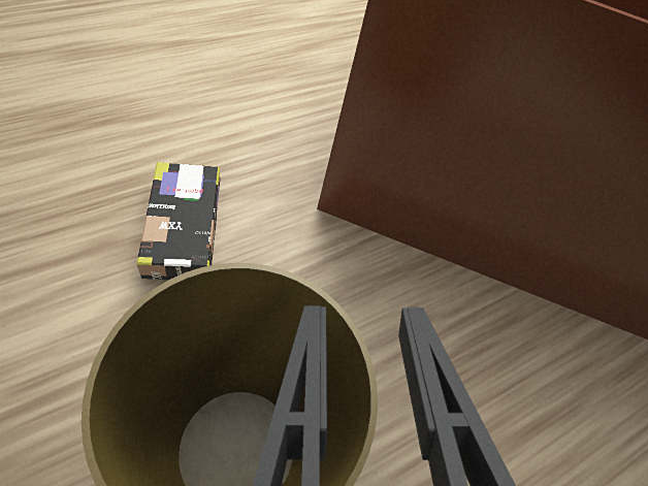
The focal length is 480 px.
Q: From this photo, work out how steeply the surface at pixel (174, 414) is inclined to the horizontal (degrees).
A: Approx. 79 deg.
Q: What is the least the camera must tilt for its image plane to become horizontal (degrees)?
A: Approx. 32 deg.
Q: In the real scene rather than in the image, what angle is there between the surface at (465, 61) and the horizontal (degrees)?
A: Approx. 90 deg.
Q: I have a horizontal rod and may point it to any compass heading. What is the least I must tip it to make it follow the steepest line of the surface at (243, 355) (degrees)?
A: Approx. 82 deg.
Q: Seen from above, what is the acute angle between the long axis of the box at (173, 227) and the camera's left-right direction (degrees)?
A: Approx. 88 deg.
